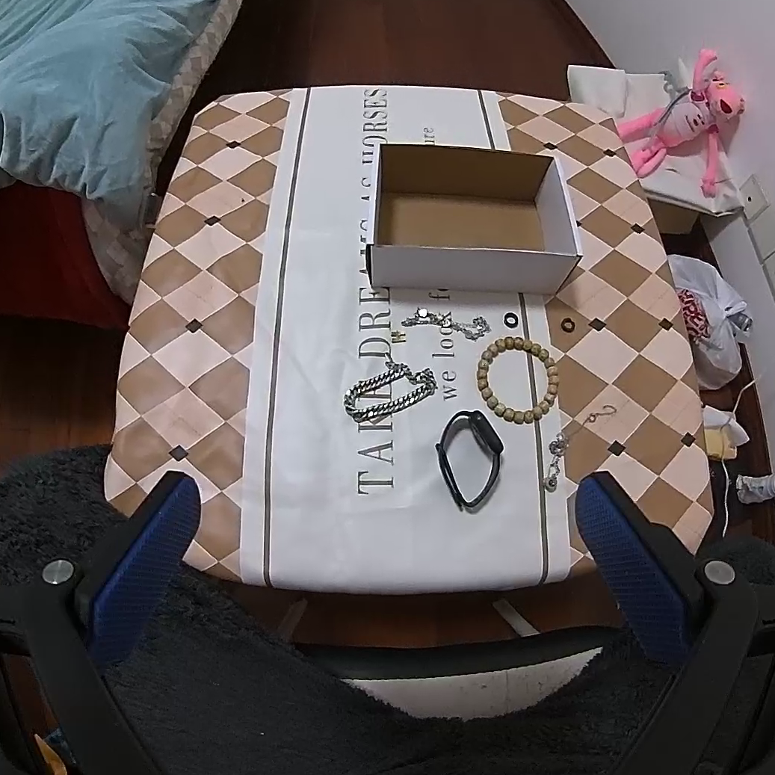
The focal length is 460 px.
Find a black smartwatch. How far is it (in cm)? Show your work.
Pixel: (474, 418)
Endpoints: (441, 472), (502, 444)
Span in the image = √((502 - 441)² + (472 - 444)²) = 67 px
True span ≈ 5.3 cm
Depth = focal length · true span / span in the image = 460 · 5.3 / 67 = 36.4 cm
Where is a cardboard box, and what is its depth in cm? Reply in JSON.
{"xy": [465, 219], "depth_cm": 44.8}
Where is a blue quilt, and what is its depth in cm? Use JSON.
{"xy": [38, 64], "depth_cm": 35.4}
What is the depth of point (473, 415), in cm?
35.7
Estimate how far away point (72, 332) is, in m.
0.88
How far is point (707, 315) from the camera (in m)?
0.69
